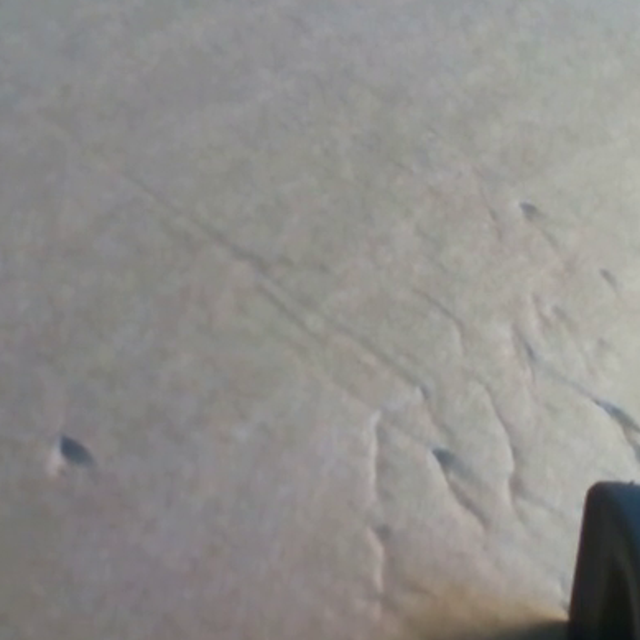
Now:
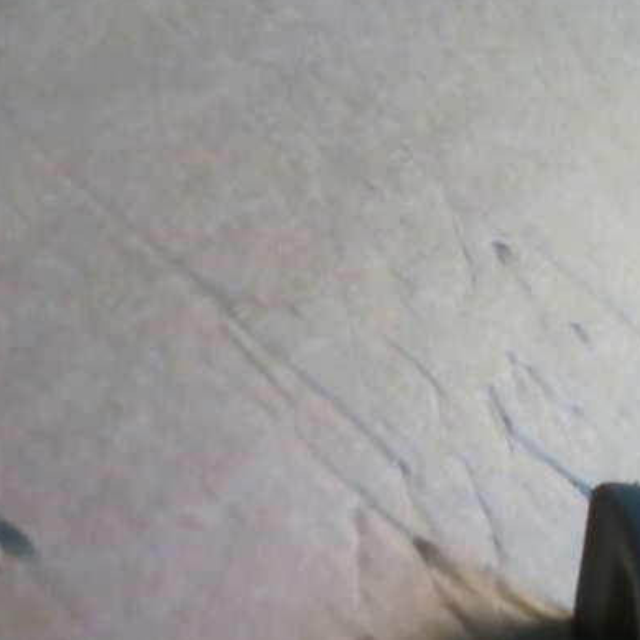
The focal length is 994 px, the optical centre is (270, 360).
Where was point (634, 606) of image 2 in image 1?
on the gripper
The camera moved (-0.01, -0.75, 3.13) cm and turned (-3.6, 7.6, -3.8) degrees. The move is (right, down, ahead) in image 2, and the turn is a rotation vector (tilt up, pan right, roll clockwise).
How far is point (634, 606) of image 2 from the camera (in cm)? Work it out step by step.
In image 1: it moves with the camera, so can't triangulate
Depth ≈ 9.0 cm
